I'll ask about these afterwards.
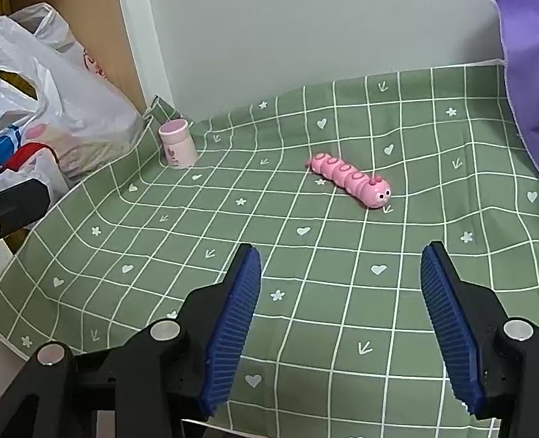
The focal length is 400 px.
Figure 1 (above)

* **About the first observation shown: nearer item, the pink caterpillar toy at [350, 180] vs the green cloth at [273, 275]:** the green cloth
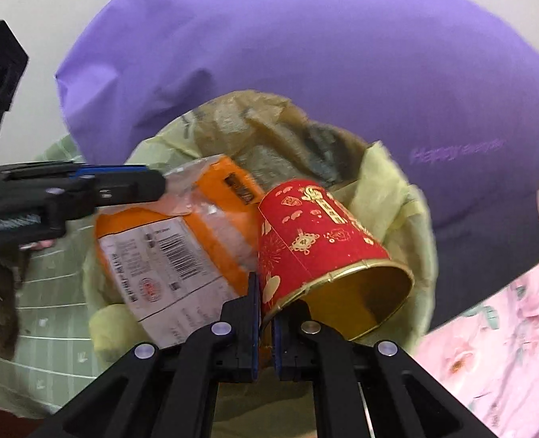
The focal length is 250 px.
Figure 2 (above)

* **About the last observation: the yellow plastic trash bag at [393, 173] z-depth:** 147 millimetres
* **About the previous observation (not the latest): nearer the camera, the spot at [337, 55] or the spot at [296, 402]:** the spot at [296, 402]
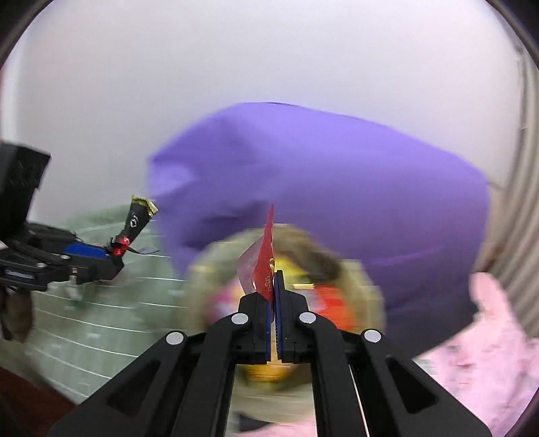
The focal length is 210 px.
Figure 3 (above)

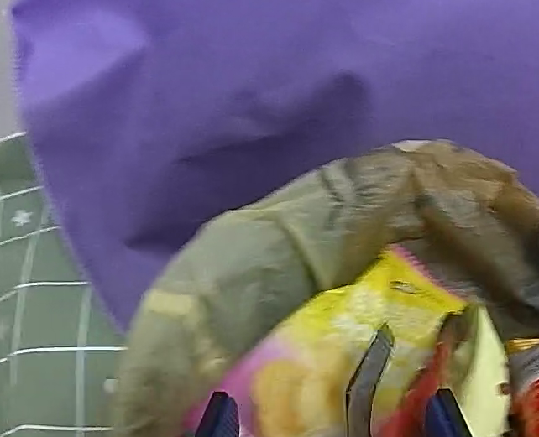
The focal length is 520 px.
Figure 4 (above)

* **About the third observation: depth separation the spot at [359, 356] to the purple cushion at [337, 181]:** 267 millimetres
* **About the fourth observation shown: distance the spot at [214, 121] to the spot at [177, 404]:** 162 millimetres
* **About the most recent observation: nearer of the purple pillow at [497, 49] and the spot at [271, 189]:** the purple pillow at [497, 49]
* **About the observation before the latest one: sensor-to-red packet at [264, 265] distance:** 119 millimetres
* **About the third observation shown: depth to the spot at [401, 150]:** 365 millimetres
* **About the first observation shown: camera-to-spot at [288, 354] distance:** 348 millimetres
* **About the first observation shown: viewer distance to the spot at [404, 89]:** 515 millimetres
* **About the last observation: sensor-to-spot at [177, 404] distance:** 167 millimetres
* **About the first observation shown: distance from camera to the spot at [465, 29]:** 450 millimetres
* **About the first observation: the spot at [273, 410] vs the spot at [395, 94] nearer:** the spot at [273, 410]
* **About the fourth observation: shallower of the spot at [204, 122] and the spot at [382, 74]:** the spot at [382, 74]
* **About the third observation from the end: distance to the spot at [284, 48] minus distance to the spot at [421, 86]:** -43 millimetres
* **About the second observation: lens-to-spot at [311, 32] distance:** 170 millimetres
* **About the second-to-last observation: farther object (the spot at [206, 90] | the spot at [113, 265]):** the spot at [206, 90]
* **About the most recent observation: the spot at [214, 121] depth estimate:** 280 millimetres
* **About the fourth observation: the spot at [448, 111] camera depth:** 232 millimetres
